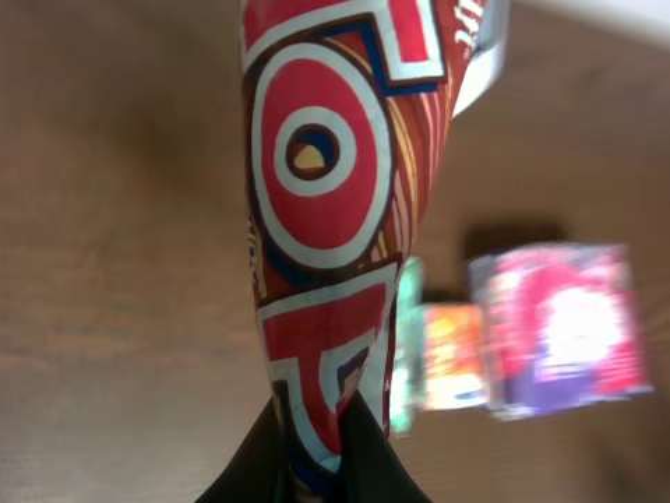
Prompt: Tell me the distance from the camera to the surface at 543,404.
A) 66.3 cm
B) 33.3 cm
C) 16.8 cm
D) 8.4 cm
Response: B

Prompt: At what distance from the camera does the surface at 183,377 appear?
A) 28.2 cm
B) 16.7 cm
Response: A

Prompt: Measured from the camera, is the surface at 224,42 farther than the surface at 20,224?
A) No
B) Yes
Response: B

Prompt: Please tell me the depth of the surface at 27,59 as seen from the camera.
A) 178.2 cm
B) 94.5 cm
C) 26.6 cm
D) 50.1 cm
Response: C

